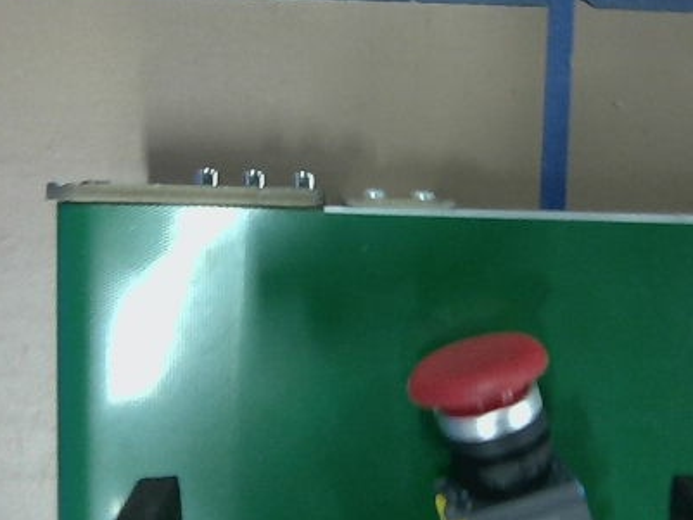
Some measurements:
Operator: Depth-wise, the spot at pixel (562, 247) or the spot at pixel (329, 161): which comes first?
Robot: The spot at pixel (562, 247)
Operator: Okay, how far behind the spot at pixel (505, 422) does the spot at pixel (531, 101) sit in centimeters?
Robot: 6.0 cm
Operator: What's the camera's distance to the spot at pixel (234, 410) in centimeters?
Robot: 25.6 cm
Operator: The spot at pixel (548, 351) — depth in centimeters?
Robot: 25.3 cm
